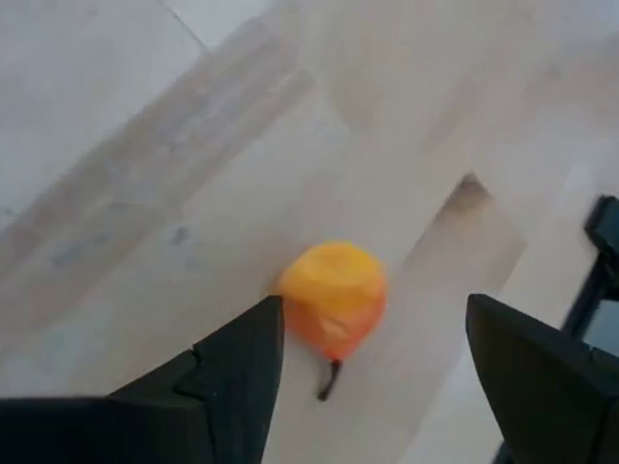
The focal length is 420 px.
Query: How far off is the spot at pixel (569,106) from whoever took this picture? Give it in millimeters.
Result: 199 millimeters.
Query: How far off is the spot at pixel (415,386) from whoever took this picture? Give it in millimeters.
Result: 153 millimeters.
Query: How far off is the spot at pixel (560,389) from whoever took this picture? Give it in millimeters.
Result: 66 millimeters.
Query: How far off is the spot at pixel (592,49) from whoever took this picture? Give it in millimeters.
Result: 209 millimeters.
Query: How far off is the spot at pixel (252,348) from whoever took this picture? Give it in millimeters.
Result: 79 millimeters.
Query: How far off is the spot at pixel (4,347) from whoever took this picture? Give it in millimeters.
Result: 102 millimeters.
